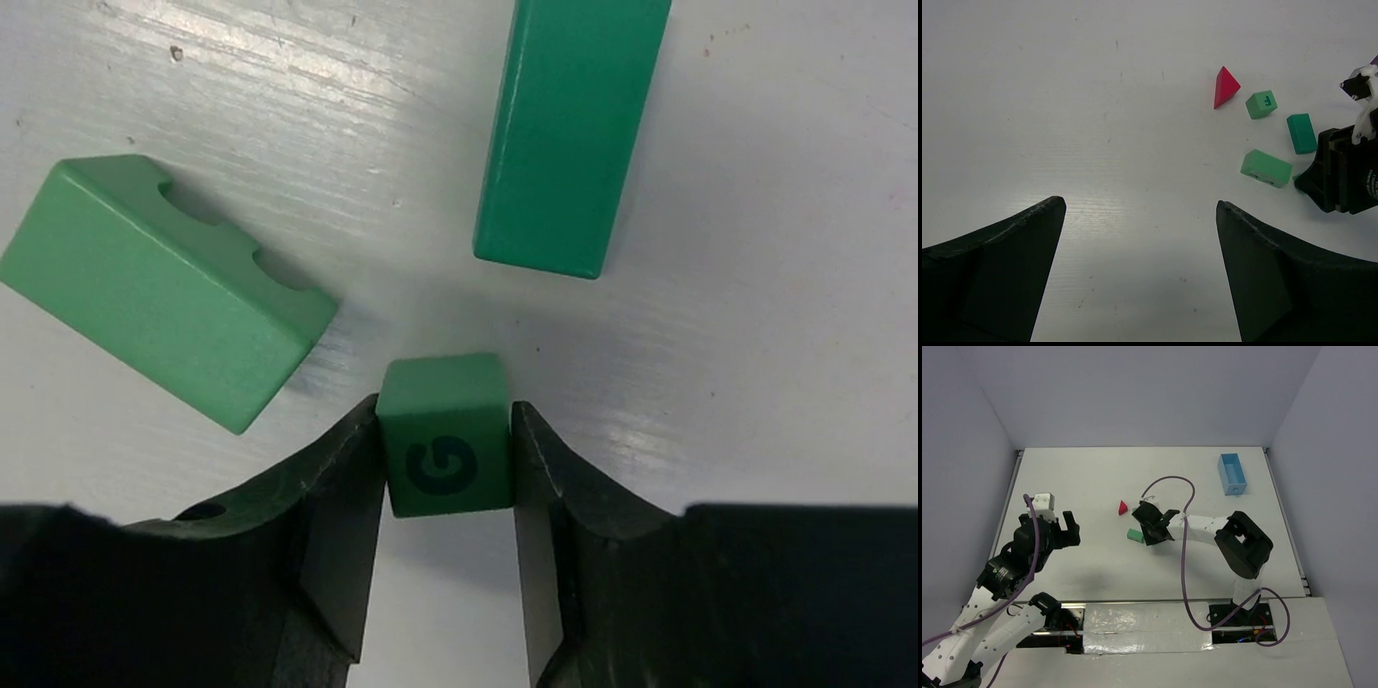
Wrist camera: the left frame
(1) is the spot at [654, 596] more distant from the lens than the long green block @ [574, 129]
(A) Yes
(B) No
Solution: B
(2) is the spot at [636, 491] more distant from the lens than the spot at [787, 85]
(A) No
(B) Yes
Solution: B
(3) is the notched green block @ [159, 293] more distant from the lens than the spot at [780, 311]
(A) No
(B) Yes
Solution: A
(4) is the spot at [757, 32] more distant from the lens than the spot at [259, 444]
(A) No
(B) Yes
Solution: A
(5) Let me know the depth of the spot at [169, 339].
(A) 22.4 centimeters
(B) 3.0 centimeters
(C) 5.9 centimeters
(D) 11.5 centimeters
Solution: D
